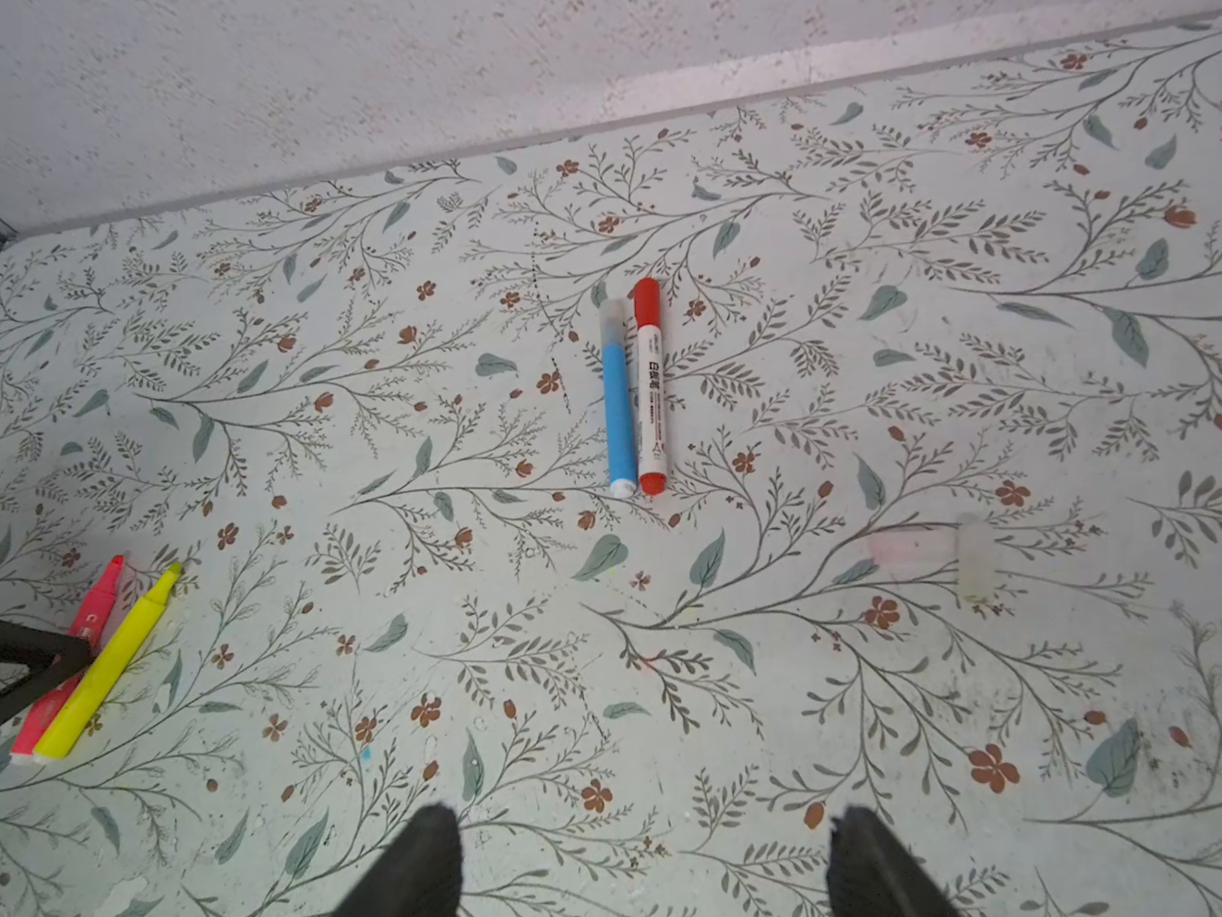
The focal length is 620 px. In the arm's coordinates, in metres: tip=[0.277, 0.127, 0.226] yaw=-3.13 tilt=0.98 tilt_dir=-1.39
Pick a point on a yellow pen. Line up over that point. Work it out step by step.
Yellow pen: at (71, 721)
Going straight down, the gripper lands at: (758, 843)
Gap right in the image ≈ -0.396 m
Gap up in the image ≈ 0.064 m
Image right, in the arm's axes = (cos(yaw), sin(yaw)) = (cos(-3.13), sin(-3.13)) = (-1.000, -0.012)
Image up, in the arm's axes = (-sin(yaw), cos(yaw)) = (0.012, -1.000)
Move = gap right × image right + gap up × image up = -0.396 × (-1.000, -0.012) + 0.064 × (0.012, -1.000) = (0.397, -0.059) m
Goal = tip + move = (0.277, 0.127) + (0.397, -0.059) = (0.674, 0.068) m
Length of the move = √(0.397² + (-0.059)²) = 0.401 m
Already lined up (within 0.02 m)? 0.401 ≥ 0.02, so no
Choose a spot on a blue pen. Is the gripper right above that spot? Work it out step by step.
Blue pen: at (618, 409)
Going straight down, the gripper lands at: (758, 843)
Gap right in the image ≈ -0.061 m
Gap up in the image ≈ 0.218 m
Image right, in the arm's axes = (cos(yaw), sin(yaw)) = (cos(-3.13), sin(-3.13)) = (-1.000, -0.012)
Image up, in the arm's axes = (-sin(yaw), cos(yaw)) = (0.012, -1.000)
Move = gap right × image right + gap up × image up = -0.061 × (-1.000, -0.012) + 0.218 × (0.012, -1.000) = (0.064, -0.217) m
Goal = tip + move = (0.277, 0.127) + (0.064, -0.217) = (0.341, -0.090) m
Length of the move = √(0.064² + (-0.217)²) = 0.226 m
Lined up (within 0.02 m)? 0.226 ≥ 0.02, so no
